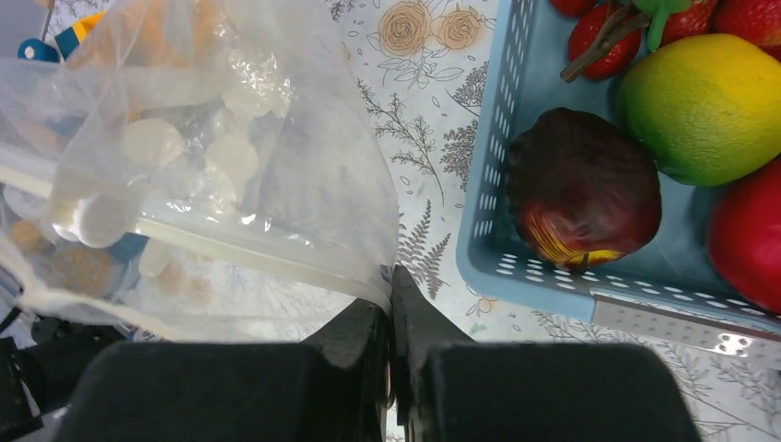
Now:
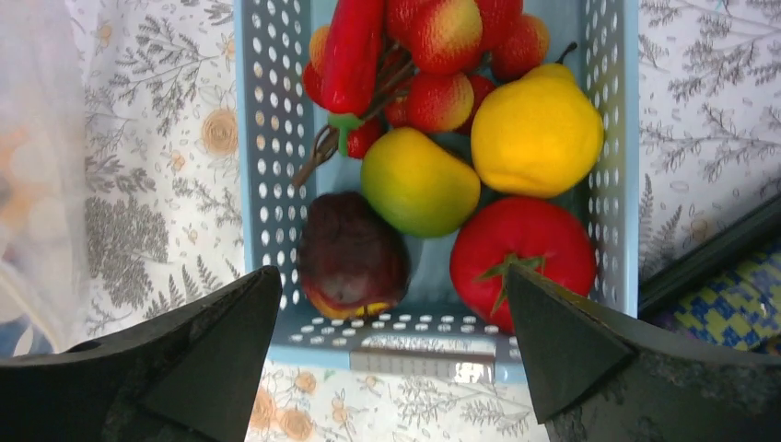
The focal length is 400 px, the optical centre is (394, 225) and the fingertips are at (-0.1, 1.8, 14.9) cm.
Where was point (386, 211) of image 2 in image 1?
[672, 134]
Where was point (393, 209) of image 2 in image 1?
[694, 131]
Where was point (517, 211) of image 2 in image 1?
out of view
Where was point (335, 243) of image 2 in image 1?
[592, 164]
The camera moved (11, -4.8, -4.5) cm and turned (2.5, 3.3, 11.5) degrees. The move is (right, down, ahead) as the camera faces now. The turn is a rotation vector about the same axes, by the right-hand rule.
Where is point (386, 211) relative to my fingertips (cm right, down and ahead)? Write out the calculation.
In image 1: (672, 134)
Lens distortion: small
Corrected for the turn = (672, 134) rotated by (-2.5, -3.3, -11.5) degrees = (616, 106)
Shift in x = 616 - 386 = 230 px
Pixels from centre = 616 - 394 = 222 px
Depth = (focal length · move right - pixels from centre · move ahead) / shift = (400 · 11 - 222 · (-4.5)) / 230 = (4400 - (-999)) / 230 = 5399 / 230 = 23.5 cm
Right of the camera = (x - centre x) · depth / focal length = (386 - 394) · 23.5 / 400 = -0.5 cm
Down from the camera = (y - centre y) · depth / focal length = (211 - 225) · 23.5 / 400 = -0.8 cm
Offset = (right, down, depth) - fingertips = (-0.5, -0.8, 23.5) - (-0.1, 1.8, 14.9) = (-0.4, -2.6, 8.6) cm
Is that point where the fingertips would close? no
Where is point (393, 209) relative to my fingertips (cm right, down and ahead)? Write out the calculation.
In image 1: (694, 131)
Lens distortion: small
Corrected for the turn = (694, 131) rotated by (-2.5, -3.3, -11.5) degrees = (635, 100)
Shift in x = 635 - 393 = 242 px
Pixels from centre = 635 - 394 = 241 px
Depth = (focal length · move right - pixels from centre · move ahead) / shift = (400 · 11 - 241 · (-4.5)) / 242 = (4400 - (-1084.5)) / 242 = 5484.5 / 242 = 22.7 cm
Right of the camera = (x - centre x) · depth / focal length = (393 - 394) · 22.7 / 400 = -0.1 cm
Down from the camera = (y - centre y) · depth / focal length = (209 - 225) · 22.7 / 400 = -0.9 cm
Offset = (right, down, depth) - fingertips = (-0.1, -0.9, 22.7) - (-0.1, 1.8, 14.9) = (0.0, -2.7, 7.8) cm
Is that point where the fingertips would close? no
